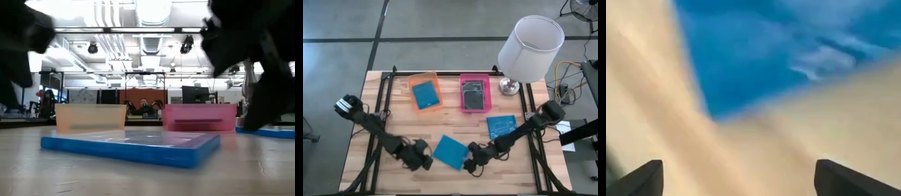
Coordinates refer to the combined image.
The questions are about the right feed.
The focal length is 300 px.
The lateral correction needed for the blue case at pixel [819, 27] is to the right.
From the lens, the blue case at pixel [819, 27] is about 5.1 inches away.
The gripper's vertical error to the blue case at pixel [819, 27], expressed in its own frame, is 2.0 inches up.
